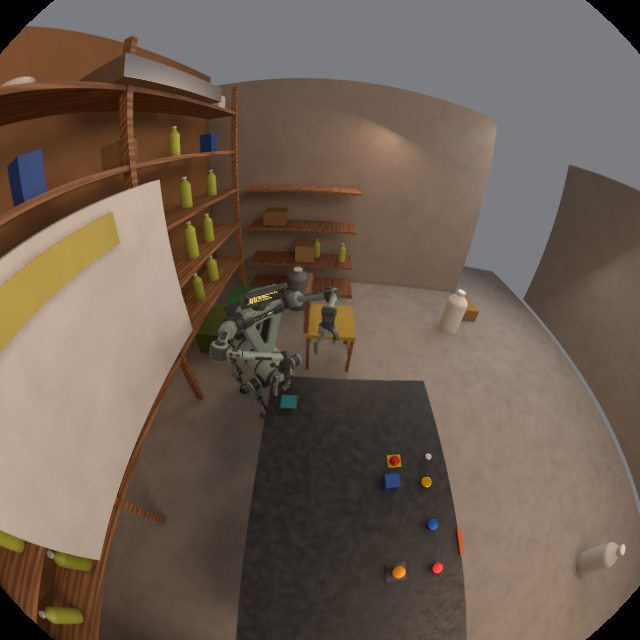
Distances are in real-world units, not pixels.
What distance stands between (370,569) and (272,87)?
4297 millimetres

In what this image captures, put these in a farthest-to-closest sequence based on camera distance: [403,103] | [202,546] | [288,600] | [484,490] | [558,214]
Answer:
[558,214] → [403,103] → [484,490] → [202,546] → [288,600]

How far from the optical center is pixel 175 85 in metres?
0.846

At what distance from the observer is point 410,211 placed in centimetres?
317.2

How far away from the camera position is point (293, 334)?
9.494 ft

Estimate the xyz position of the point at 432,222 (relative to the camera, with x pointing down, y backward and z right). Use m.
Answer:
(-1.433, -3.242, 1.653)

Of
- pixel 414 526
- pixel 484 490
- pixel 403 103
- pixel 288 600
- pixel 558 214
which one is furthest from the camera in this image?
pixel 558 214

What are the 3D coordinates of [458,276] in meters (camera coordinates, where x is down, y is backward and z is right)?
(-0.737, -3.762, 2.346)

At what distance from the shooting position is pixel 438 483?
952mm

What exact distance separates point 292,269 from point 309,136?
199.9cm

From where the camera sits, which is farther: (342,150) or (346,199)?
(346,199)

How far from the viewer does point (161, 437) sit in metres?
1.710

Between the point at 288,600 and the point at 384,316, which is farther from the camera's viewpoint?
the point at 384,316

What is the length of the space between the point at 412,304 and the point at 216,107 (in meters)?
3.498

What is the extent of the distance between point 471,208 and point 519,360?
2315 mm

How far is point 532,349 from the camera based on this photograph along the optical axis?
285.8cm

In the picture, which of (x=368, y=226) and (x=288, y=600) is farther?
(x=368, y=226)

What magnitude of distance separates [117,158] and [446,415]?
10.408ft

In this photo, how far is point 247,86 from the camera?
6.952 ft

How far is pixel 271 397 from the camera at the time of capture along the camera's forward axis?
1.343m

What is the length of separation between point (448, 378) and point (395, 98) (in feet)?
11.422

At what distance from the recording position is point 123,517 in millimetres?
1063

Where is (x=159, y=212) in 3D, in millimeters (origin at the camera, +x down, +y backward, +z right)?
(-640, -1185, -955)
